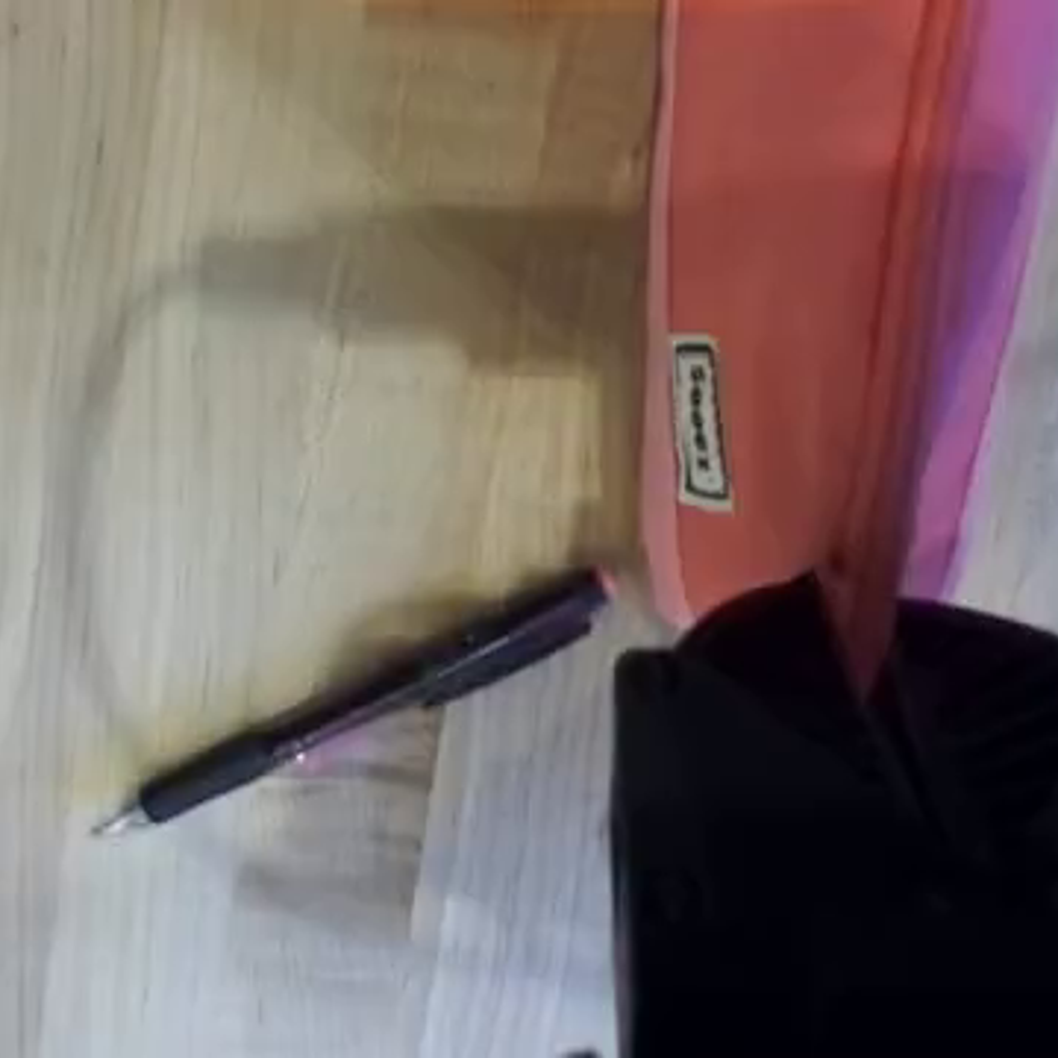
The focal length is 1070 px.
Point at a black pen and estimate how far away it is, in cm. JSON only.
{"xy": [539, 618], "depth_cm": 26.5}
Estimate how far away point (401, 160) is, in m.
0.258
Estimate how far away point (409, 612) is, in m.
0.272
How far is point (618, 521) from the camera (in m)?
0.271
